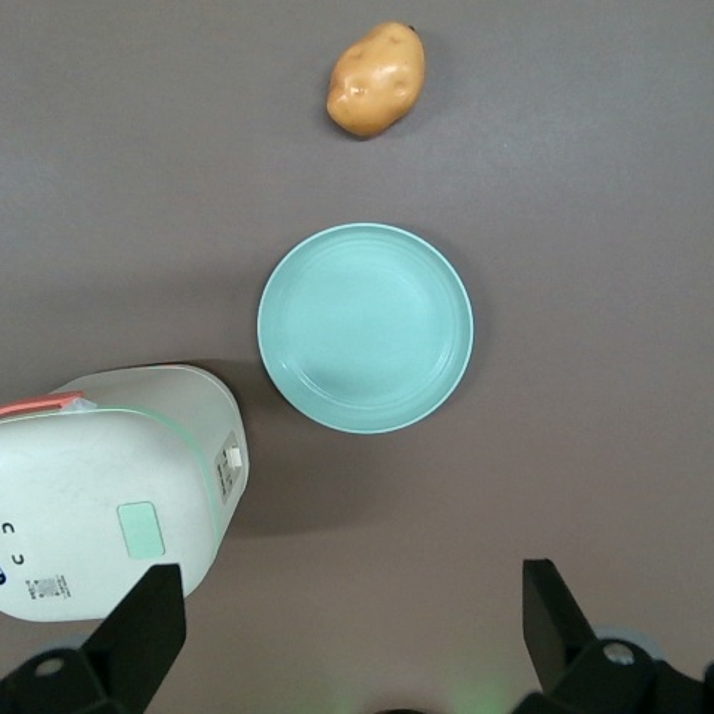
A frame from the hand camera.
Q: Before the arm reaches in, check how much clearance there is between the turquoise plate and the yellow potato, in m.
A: 0.07
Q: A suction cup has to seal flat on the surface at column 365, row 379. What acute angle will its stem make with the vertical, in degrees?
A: 1
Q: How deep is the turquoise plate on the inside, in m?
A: 0.02
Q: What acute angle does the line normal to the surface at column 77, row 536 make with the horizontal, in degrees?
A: 88
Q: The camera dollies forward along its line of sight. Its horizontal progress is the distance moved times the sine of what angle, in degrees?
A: 16
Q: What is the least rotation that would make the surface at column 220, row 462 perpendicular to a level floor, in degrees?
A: 3
